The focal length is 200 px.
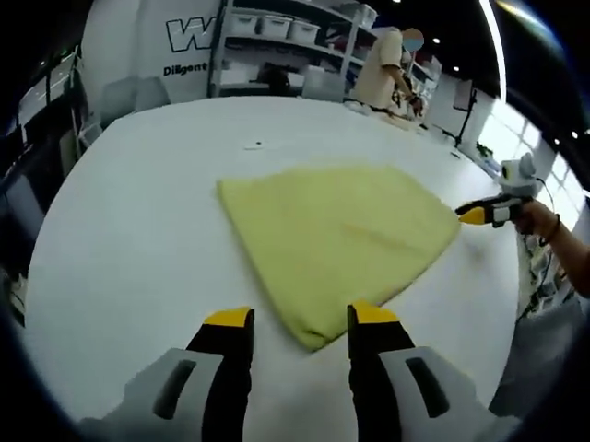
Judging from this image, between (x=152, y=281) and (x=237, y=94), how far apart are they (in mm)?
2081

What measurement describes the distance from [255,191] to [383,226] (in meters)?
0.171

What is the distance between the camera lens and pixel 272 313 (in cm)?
14.0

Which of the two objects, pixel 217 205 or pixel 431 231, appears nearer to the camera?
pixel 217 205

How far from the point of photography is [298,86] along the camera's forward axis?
1.821 m

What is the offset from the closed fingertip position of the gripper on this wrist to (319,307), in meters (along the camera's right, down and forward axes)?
(0.019, 0.020, 0.024)

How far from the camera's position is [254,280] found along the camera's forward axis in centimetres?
15.8

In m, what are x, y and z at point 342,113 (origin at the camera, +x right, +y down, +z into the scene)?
(0.195, -0.483, 0.774)

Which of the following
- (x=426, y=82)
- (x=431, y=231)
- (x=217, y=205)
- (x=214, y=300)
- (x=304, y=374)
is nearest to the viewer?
(x=304, y=374)

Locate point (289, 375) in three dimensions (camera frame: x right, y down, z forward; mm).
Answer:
(-7, 109, 106)

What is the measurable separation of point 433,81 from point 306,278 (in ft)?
17.727

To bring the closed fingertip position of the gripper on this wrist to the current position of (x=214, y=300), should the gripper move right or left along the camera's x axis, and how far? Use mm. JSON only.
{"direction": "left", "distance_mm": 66}

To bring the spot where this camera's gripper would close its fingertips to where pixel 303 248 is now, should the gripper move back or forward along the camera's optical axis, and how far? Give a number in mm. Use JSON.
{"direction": "forward", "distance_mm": 64}

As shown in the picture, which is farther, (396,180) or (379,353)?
(396,180)

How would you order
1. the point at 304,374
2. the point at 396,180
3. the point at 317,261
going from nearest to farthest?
the point at 304,374 → the point at 317,261 → the point at 396,180

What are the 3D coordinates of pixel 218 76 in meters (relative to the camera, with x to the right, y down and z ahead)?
(-0.741, -1.311, 1.310)

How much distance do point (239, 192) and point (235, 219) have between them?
0.155 ft

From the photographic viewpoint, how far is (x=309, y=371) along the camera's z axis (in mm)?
110

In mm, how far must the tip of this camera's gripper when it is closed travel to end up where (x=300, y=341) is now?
39

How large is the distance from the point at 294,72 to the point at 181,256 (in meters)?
2.932

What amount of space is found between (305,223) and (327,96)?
2357 millimetres

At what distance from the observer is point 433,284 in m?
0.185

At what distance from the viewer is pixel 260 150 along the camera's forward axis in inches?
13.25

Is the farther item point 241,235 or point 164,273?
point 241,235

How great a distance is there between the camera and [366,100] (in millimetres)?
1165

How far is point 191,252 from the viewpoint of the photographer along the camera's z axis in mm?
164

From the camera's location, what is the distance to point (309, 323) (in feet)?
0.445
